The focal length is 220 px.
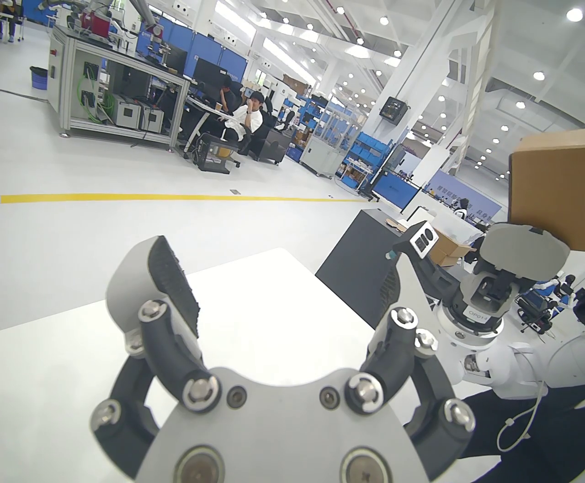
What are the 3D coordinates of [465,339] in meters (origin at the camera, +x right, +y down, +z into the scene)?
(0.225, 0.118, 0.259)

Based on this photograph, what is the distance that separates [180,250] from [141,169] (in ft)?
4.142

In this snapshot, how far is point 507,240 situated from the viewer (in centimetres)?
17.1

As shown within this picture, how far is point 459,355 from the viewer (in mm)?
279

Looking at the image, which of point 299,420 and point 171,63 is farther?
point 171,63

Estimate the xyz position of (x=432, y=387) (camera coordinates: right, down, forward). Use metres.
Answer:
(0.048, 0.047, 0.068)

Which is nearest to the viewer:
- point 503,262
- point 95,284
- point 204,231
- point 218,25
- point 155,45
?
point 503,262

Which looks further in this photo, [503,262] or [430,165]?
[430,165]

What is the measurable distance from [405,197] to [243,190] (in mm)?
4870

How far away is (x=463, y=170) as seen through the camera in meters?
6.919

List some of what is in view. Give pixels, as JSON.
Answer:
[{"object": "carton", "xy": [548, 192]}]

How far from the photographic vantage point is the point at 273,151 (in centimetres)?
440.5

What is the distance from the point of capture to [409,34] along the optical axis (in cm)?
500.3

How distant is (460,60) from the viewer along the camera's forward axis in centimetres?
495.5

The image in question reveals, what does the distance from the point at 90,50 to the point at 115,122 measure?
2.232 ft

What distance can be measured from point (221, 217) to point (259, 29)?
7.064 m

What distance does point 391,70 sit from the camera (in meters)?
5.878

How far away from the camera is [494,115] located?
6296mm
